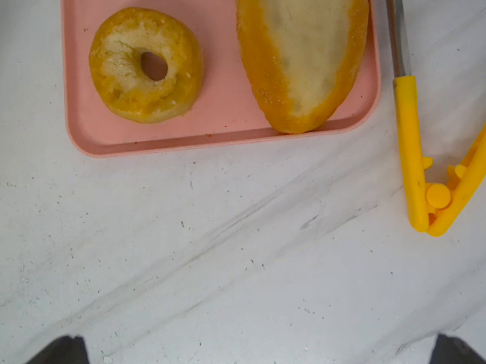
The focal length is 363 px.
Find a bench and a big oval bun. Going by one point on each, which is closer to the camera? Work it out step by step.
Bench: pixel (259, 274), depth ≈ 29.2 cm
Big oval bun: pixel (300, 23), depth ≈ 23.4 cm
Comparison: 23.4 < 29.2
Answer: big oval bun
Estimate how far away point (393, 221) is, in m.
0.276
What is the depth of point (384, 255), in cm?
27.5
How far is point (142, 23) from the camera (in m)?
0.286
